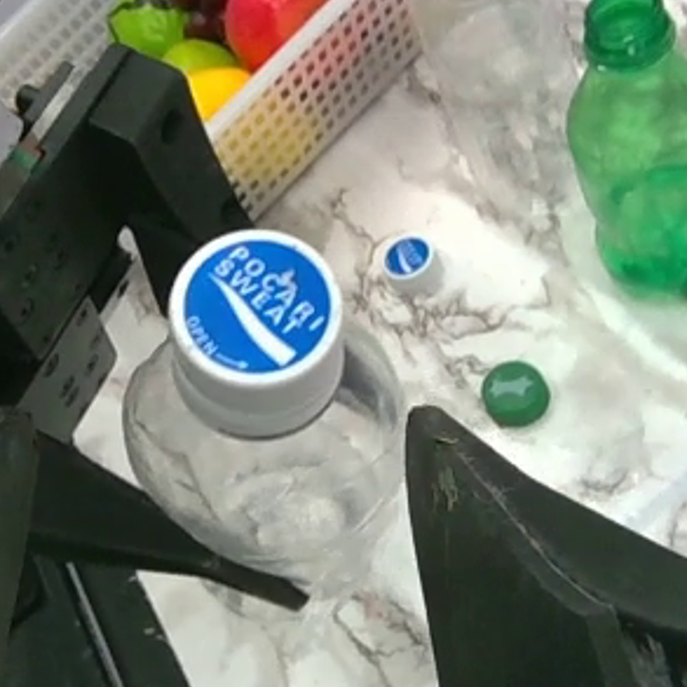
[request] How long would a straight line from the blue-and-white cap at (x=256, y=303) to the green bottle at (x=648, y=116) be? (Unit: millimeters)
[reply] approx 247mm
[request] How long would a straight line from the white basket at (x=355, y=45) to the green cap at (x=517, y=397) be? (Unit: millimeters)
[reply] approx 233mm
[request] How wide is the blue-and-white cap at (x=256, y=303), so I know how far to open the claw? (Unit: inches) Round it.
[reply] Roughly 1in.
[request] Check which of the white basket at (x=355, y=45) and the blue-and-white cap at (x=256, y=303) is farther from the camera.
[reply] The white basket is farther.
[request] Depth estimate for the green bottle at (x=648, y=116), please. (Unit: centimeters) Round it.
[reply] It's about 34cm away.
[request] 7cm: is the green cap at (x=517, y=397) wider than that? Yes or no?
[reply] no
